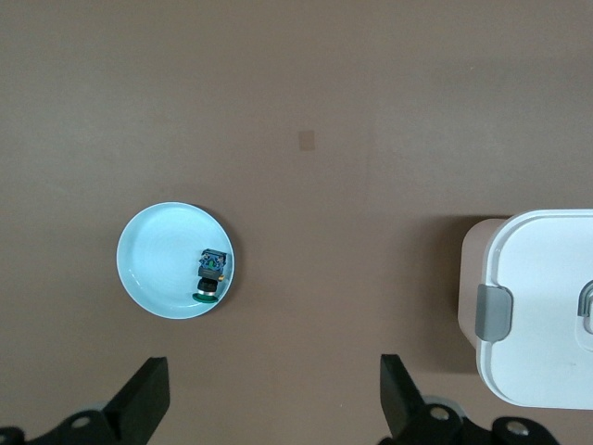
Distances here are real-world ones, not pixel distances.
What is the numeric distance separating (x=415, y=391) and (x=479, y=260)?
36.2 centimetres

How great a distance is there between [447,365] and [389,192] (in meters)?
0.293

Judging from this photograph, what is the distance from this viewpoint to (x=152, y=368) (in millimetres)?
137

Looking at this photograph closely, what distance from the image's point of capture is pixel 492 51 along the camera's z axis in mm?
517

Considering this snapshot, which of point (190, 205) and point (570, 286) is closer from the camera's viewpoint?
point (570, 286)

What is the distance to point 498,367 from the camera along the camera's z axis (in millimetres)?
412

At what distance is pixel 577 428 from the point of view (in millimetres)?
572

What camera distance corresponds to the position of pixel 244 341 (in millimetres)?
581

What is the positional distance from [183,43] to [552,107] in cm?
55.3

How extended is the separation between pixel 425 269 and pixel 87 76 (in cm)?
59.8

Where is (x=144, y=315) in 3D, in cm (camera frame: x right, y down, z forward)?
(-25.3, 14.5, 58.3)

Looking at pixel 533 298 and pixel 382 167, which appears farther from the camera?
pixel 382 167

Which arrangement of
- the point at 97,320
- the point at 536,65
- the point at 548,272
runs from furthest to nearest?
the point at 97,320 > the point at 536,65 > the point at 548,272

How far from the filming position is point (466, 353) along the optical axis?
0.568 m

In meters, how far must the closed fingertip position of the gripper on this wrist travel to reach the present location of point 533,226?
0.355

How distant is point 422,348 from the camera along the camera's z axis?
57.0 centimetres

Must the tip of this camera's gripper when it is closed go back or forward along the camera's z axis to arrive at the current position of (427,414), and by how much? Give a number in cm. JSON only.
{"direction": "back", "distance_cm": 6.0}

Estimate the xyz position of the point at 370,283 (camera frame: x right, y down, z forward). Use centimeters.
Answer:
(11.1, 8.9, 56.2)

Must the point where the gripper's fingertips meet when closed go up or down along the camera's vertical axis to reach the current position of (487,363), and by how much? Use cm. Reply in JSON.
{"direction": "down", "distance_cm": 9.8}

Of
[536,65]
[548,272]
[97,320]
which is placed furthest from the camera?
[97,320]

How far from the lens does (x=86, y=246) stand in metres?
0.574

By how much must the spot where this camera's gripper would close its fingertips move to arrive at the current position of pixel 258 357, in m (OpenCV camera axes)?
(-0.057, 0.151, 0.419)

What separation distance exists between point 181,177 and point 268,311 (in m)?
0.250

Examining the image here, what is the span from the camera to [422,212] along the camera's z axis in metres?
0.547

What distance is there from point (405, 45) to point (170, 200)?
0.422 m

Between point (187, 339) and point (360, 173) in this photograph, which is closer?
point (360, 173)

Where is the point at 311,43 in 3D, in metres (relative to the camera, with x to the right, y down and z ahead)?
(0.018, -0.270, 0.526)
